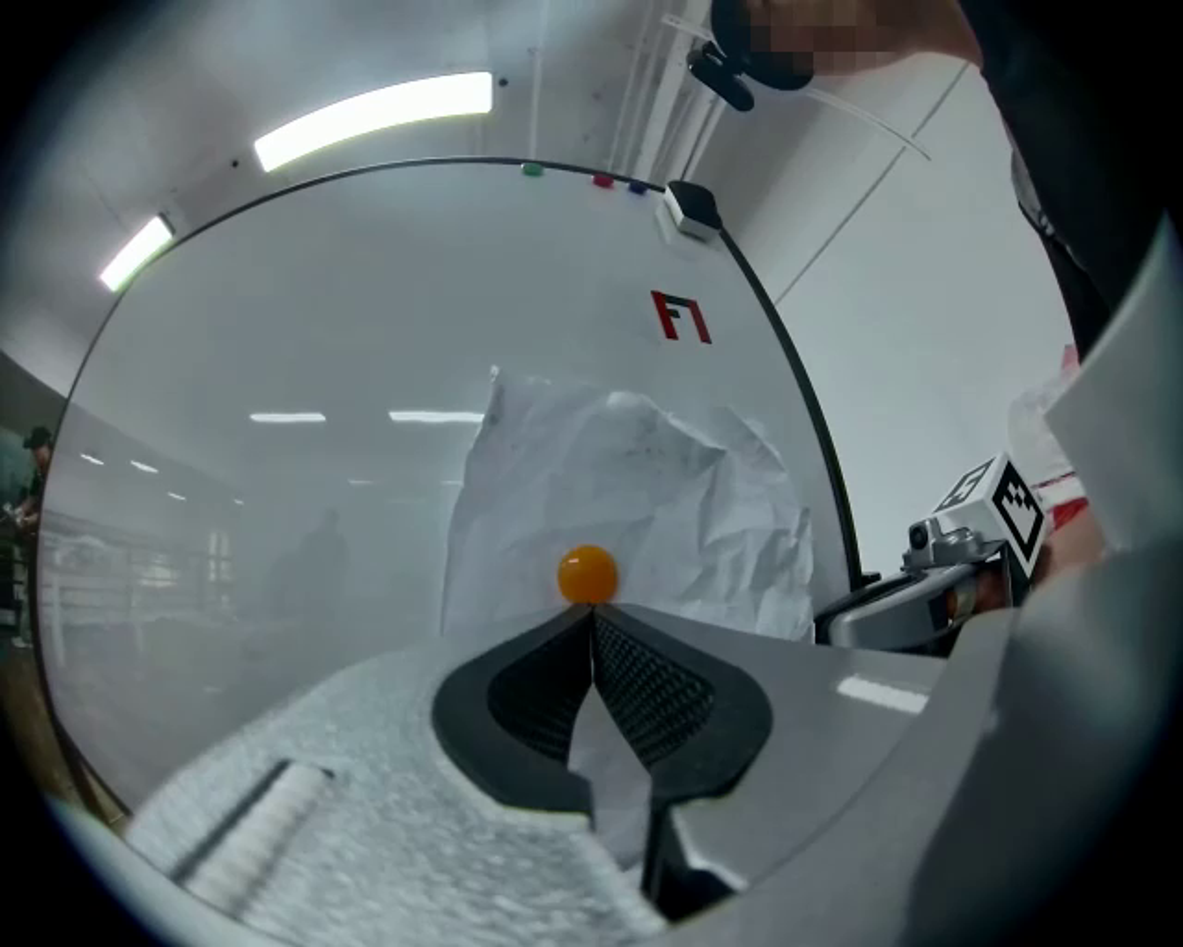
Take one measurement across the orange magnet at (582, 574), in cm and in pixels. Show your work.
Actual size ~ 3.0 cm
Edges: (559, 574), (618, 574)
Apparent size = 618 - 559 = 59 px
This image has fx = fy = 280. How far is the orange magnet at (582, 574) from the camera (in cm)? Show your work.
Depth = focal length * actual size / apparent size = 280 * 3.0 / 59 = 14.2 cm
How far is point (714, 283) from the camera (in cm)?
25.6
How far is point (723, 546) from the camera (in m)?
0.150
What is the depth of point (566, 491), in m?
0.149
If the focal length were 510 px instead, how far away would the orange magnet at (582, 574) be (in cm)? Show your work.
Depth = focal length * actual size / apparent size = 510 * 3.0 / 59 = 25.9 cm
